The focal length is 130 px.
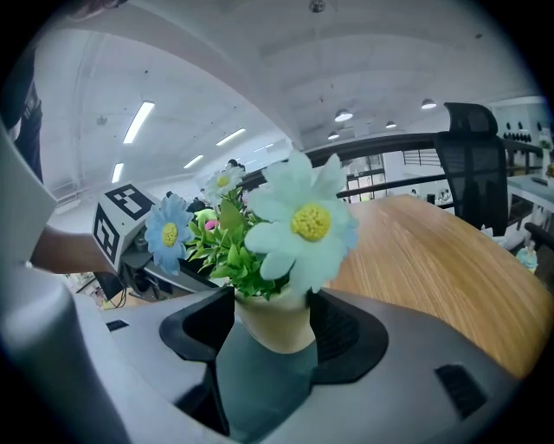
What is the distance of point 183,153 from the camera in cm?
477.9

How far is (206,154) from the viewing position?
5384 millimetres

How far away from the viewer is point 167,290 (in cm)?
11.0

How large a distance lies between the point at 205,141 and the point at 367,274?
6561 mm

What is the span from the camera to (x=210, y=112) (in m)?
3.08

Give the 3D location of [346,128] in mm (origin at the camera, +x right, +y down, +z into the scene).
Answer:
(3279, -4363, 4821)

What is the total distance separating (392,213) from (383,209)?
0.05m

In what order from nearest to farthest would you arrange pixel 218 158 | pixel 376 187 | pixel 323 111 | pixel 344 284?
pixel 344 284 → pixel 376 187 → pixel 323 111 → pixel 218 158

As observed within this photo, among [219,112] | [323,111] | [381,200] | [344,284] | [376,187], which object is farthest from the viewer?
[323,111]

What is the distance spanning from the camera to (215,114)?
3241 millimetres

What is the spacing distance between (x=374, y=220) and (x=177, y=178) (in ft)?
23.86

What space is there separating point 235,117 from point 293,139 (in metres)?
2.26

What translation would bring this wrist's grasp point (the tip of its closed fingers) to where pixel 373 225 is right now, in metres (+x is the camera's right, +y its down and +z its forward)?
(0.282, -0.047, 0.211)

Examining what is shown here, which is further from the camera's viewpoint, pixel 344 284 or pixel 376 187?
pixel 376 187

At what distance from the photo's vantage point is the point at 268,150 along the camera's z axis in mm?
4942

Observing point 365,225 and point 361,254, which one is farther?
point 365,225

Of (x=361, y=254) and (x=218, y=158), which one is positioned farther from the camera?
(x=218, y=158)

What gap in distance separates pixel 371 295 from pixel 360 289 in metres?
0.02

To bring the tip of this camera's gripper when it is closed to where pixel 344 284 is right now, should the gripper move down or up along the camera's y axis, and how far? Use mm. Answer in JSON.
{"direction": "down", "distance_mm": 48}

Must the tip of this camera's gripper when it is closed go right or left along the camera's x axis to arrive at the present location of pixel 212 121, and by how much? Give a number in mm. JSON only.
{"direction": "left", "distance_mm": 2162}

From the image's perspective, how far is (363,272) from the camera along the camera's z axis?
19.8cm

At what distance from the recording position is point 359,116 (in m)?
4.18

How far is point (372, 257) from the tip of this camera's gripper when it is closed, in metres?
0.23

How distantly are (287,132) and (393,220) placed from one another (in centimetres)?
399.7

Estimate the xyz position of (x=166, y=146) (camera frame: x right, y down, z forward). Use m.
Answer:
(-4.069, -2.871, 3.651)

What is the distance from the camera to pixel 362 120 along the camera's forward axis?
4.26 meters

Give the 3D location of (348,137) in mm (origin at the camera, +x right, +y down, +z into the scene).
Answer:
(3460, -4084, 5086)
